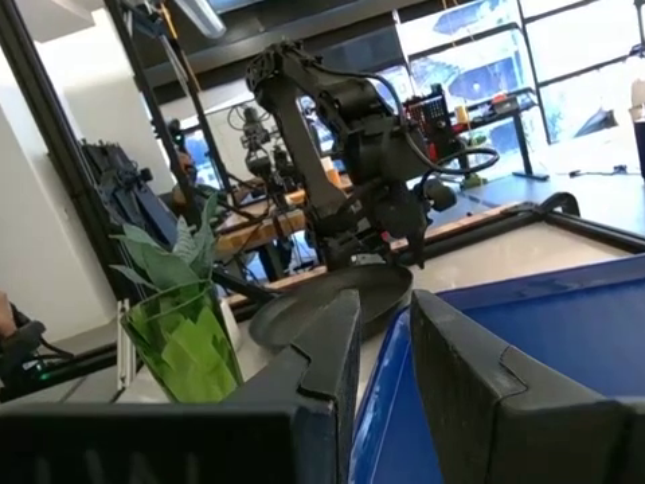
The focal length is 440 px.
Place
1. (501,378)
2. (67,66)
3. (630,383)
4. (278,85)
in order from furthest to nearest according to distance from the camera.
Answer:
(67,66) > (278,85) > (630,383) > (501,378)

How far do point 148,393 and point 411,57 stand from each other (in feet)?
16.12

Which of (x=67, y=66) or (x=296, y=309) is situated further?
(x=67, y=66)

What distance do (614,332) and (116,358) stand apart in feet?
2.72

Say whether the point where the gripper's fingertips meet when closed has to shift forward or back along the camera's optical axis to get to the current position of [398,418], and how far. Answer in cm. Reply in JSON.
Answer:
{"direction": "forward", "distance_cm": 28.8}

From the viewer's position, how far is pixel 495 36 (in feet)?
15.62

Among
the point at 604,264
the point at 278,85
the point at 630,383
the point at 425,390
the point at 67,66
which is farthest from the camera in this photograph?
the point at 67,66

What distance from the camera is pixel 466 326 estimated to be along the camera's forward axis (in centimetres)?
8.3

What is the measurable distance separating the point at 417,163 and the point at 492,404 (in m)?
0.48

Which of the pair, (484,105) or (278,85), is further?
(484,105)

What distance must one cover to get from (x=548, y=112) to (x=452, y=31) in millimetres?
1419

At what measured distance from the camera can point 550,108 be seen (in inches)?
186.33

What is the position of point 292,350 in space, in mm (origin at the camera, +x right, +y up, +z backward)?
(-5, -18, -74)

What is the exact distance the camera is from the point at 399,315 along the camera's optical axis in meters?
0.54

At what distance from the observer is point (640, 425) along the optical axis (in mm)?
34

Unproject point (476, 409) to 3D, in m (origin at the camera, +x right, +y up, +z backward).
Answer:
(0.024, -0.026, -0.065)

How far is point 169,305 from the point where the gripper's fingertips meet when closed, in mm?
400

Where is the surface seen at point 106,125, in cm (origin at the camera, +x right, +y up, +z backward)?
(-187.3, 101.6, -394.9)

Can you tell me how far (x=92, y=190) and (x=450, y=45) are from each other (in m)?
4.90

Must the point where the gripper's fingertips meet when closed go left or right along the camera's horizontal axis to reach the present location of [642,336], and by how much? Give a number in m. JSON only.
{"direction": "right", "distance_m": 0.280}

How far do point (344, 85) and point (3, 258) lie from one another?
3.87m

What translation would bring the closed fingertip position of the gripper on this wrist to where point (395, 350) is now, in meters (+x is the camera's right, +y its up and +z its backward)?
(0.063, -0.101, -0.371)

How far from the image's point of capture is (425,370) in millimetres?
91

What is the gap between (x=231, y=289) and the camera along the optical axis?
2.723ft

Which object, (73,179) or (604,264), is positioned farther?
(73,179)

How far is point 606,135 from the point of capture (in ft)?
15.36

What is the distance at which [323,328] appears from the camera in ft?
0.27
